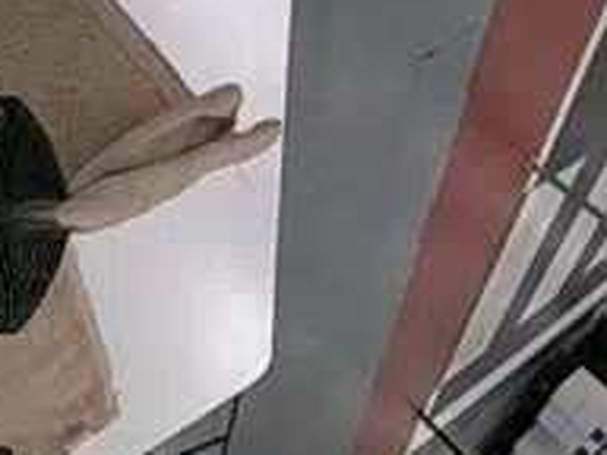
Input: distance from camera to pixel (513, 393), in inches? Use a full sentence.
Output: In camera coordinates, pixel (513, 393) has a depth of 313.9in.
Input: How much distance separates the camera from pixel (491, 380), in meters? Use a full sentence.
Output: Pixel (491, 380) is at a depth of 6.598m.
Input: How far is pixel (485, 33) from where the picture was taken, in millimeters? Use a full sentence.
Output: Along the camera's viewing axis, pixel (485, 33) is 2423mm out.
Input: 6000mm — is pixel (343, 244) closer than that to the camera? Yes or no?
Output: yes
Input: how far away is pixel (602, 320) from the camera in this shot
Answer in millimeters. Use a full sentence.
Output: Pixel (602, 320) has a depth from the camera of 8761mm.
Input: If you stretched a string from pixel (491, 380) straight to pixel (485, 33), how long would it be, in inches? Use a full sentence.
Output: Measured point to point, pixel (491, 380) and pixel (485, 33) are 190.5in apart.
